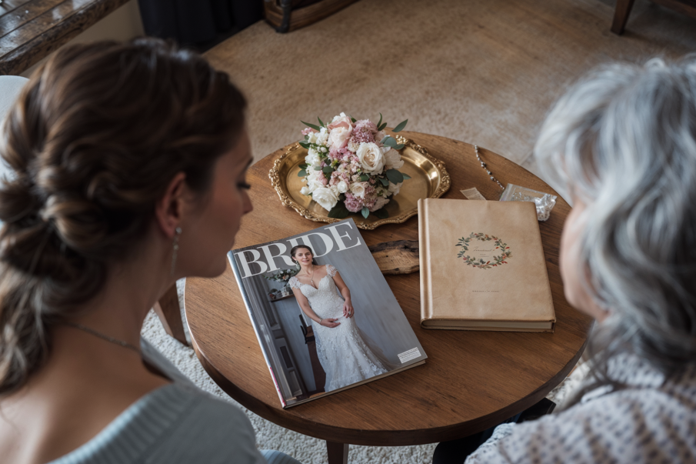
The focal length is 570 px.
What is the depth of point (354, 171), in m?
1.310
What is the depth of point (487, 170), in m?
1.470
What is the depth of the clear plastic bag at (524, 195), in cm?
137.4
